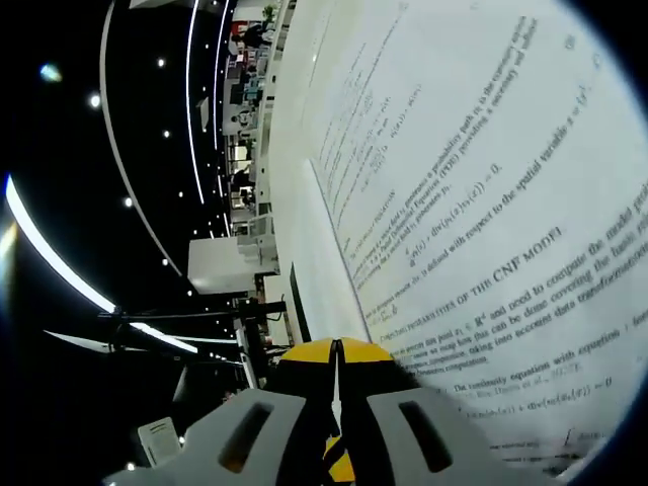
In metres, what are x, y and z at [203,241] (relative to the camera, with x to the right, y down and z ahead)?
(-2.991, -0.136, 4.280)

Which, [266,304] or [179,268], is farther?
[179,268]

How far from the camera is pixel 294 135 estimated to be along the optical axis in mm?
317

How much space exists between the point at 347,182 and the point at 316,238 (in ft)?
0.259

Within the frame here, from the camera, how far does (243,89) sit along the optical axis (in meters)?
3.874

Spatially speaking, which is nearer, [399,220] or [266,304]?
[399,220]

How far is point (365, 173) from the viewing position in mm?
98

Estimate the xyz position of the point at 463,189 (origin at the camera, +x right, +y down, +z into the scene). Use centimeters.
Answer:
(3.6, -1.6, 4.9)

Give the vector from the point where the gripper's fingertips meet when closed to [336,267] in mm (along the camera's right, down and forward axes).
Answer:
(-1, -48, 17)

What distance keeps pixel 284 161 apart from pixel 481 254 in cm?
44.8

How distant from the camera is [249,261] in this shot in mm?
4208

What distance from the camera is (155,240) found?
8.839ft

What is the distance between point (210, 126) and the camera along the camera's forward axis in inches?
186.38

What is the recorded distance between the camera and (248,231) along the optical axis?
3255 mm

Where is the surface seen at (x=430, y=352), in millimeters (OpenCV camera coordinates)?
(35, 38, 64)

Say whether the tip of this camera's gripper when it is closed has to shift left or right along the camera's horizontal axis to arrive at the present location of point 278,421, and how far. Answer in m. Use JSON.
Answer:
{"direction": "left", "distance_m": 0.019}

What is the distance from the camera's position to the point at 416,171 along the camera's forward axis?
66 millimetres

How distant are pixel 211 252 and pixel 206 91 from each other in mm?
4767

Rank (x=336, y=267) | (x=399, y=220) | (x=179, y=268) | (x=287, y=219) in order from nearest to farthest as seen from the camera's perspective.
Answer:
(x=399, y=220)
(x=336, y=267)
(x=287, y=219)
(x=179, y=268)

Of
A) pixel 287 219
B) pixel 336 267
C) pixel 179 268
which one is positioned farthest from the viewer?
pixel 179 268

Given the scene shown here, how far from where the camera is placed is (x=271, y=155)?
712mm

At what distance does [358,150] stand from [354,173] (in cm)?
1.3

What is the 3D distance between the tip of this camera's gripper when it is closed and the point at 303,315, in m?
0.219

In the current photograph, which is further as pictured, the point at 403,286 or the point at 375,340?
the point at 375,340

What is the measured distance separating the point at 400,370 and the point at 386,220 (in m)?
0.066

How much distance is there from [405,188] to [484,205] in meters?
0.034

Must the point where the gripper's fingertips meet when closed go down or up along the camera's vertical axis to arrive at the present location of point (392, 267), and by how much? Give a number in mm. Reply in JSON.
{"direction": "up", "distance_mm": 53}
